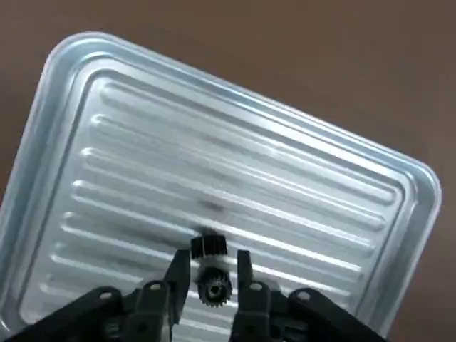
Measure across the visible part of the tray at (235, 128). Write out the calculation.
True span ~ 26.3 cm
Edge pixels: (7, 186), (439, 186)
Span in pixels = 439 - 7 = 432 px
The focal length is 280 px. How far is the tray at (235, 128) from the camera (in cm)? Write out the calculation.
Depth = focal length * true span / span in pixels = 280 * 26.3 / 432 = 17.0 cm
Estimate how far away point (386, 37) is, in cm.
17.8
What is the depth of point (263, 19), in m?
0.166
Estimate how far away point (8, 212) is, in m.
0.147
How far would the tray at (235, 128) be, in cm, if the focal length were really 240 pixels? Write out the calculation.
Depth = focal length * true span / span in pixels = 240 * 26.3 / 432 = 14.6 cm
